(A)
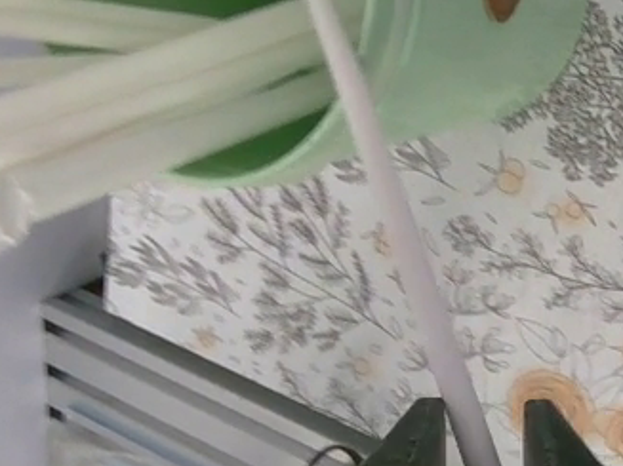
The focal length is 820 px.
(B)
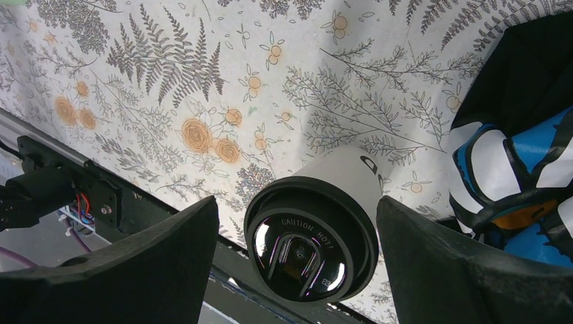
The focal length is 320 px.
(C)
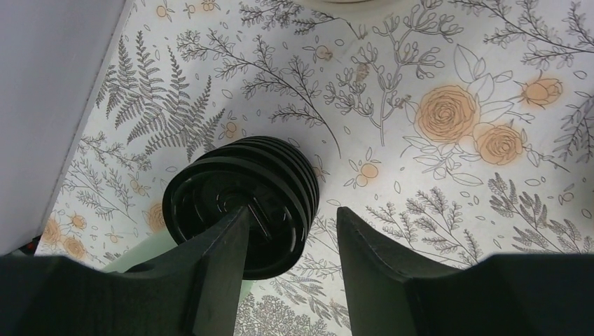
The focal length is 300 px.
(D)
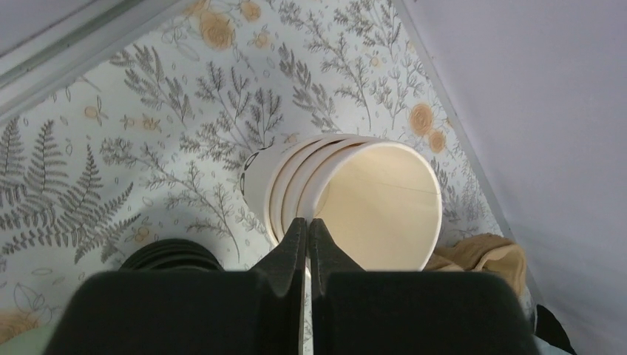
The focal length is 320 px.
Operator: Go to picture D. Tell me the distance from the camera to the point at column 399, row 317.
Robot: About 3.2cm
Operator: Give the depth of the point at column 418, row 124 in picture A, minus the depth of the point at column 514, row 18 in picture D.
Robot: -5.1cm
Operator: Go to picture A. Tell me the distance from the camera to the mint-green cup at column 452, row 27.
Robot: About 21.5cm
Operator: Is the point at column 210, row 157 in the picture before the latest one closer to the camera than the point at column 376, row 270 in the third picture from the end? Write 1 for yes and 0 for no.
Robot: 1
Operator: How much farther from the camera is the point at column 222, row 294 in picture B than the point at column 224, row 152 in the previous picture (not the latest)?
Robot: 25.2cm
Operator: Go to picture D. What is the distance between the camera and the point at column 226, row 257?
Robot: About 31.3cm
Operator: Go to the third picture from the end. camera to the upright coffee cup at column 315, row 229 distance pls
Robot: About 17.9cm
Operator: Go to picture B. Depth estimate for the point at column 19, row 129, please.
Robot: About 49.9cm
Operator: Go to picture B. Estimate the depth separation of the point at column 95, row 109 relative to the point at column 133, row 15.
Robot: About 7.8cm
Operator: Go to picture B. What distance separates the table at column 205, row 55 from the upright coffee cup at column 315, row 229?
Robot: About 21.5cm
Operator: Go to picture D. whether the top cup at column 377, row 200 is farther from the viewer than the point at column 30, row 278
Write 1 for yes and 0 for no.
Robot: 0
